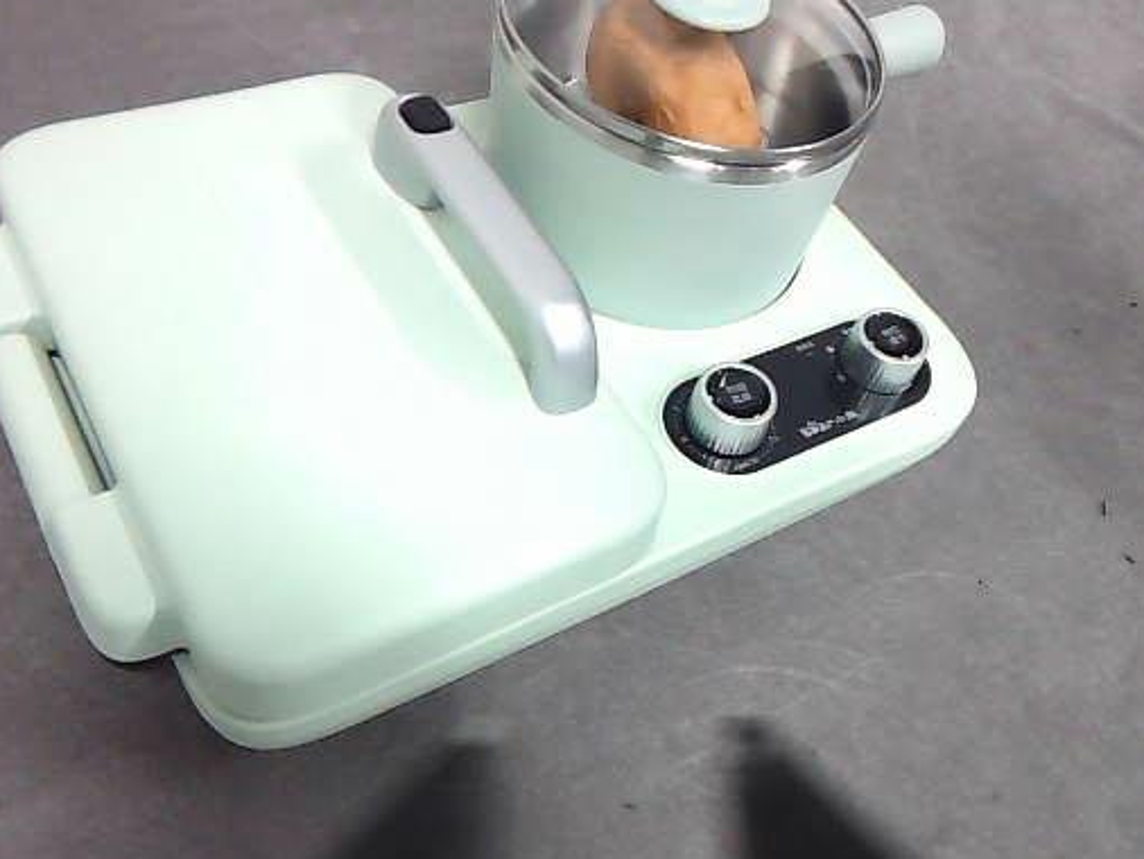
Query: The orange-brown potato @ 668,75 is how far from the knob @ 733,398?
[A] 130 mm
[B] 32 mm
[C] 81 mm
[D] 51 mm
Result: A
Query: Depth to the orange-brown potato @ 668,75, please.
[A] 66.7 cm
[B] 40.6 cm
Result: B
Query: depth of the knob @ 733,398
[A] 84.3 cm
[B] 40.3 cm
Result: B
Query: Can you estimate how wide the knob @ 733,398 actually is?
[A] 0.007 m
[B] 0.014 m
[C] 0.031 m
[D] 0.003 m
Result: C
